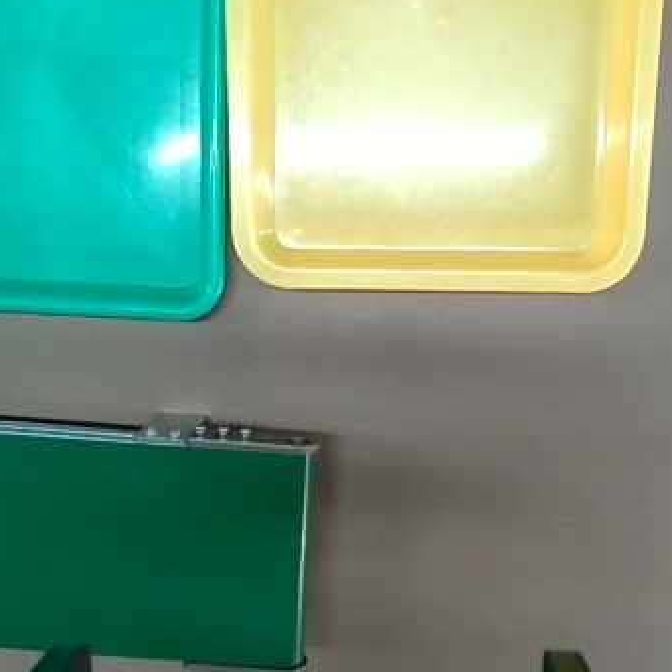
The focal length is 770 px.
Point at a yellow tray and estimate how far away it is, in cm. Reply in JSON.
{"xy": [441, 72], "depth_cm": 49.4}
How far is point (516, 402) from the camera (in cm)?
53.8
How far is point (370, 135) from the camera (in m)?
0.503
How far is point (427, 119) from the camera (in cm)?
50.1
